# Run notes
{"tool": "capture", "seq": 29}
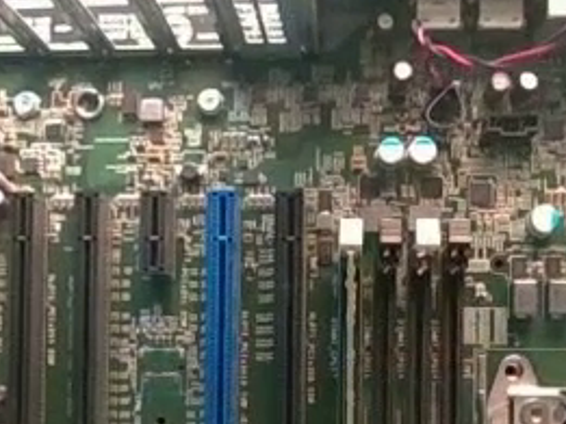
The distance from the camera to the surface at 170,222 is 26.3 cm.
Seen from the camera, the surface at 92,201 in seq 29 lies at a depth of 26.3 cm.
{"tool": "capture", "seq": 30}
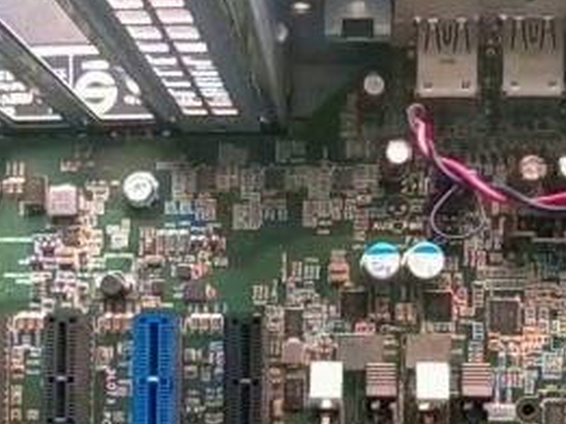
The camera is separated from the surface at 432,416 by 17.8 cm.
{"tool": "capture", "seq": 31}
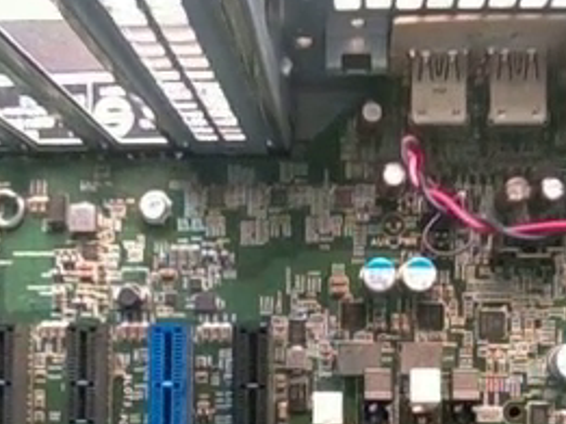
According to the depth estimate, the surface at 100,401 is 20.3 cm from the camera.
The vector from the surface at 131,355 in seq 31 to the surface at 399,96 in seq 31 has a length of 9.2 cm.
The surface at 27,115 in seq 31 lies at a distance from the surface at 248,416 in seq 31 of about 8.4 cm.
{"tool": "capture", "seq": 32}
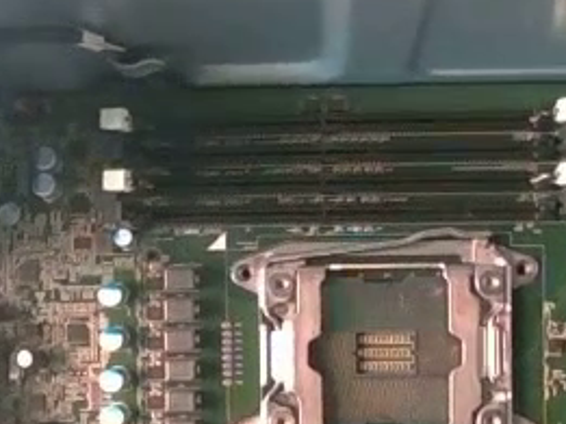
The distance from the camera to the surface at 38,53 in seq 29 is 27.5 cm.
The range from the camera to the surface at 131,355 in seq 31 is 21.2 cm.
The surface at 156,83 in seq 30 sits 17.0 cm from the camera.
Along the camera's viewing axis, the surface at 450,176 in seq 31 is 21.2 cm out.
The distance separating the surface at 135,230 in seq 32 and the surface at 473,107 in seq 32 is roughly 12.2 cm.
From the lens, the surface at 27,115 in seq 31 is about 19.3 cm away.
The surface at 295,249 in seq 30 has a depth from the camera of 19.8 cm.
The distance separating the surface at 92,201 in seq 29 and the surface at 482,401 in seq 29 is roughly 13.2 cm.
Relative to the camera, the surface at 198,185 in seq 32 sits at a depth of 29.8 cm.
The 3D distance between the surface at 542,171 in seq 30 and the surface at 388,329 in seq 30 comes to 4.8 cm.
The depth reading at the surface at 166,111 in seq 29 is 27.6 cm.
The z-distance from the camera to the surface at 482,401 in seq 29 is 24.7 cm.
